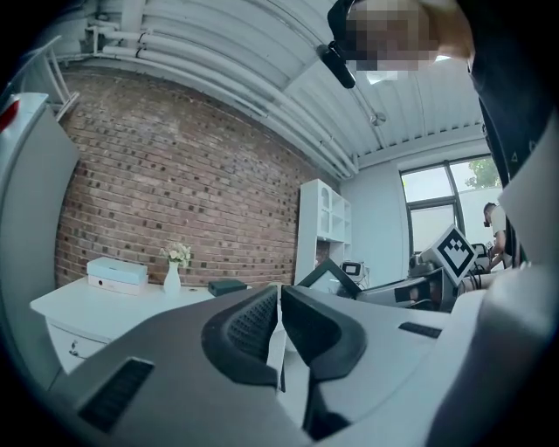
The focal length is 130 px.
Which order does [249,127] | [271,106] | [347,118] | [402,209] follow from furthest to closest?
[402,209]
[347,118]
[249,127]
[271,106]

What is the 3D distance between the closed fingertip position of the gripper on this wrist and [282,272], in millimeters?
1439

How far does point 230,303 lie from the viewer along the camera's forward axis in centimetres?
7.0

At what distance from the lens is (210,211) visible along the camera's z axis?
101.7 cm

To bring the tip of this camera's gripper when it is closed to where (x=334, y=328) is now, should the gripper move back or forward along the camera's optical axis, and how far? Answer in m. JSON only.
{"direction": "back", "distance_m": 0.060}

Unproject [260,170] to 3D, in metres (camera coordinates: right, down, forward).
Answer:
(-0.216, -0.572, 1.388)

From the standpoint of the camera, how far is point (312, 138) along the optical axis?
161.3 centimetres

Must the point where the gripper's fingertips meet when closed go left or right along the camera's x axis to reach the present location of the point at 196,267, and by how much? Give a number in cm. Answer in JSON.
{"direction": "left", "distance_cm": 66.0}

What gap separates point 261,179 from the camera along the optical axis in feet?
4.545

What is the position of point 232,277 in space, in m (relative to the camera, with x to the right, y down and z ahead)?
(-0.419, 0.483, 1.078)

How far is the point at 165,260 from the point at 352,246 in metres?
2.581

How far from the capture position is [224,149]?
1125 millimetres

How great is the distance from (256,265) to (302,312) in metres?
1.250

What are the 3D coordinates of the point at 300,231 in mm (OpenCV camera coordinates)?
(246, 112, 1561)

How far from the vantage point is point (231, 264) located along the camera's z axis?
3.551 ft

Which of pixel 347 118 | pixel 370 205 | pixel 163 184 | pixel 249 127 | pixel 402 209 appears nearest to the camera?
pixel 163 184

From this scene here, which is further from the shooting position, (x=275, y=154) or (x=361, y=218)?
(x=361, y=218)

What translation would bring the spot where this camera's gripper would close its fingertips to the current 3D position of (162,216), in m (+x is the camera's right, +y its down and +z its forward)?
(-0.866, -0.100, 0.660)

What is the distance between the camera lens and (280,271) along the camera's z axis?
1433 millimetres

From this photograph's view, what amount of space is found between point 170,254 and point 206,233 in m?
0.378

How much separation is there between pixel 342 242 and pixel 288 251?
881 mm

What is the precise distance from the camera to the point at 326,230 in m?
1.507

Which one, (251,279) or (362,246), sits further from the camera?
(362,246)

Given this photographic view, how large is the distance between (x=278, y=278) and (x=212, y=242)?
80.7cm

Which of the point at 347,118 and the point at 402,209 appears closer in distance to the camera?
the point at 347,118

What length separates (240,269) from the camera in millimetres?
1136

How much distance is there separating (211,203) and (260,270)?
2.551 feet
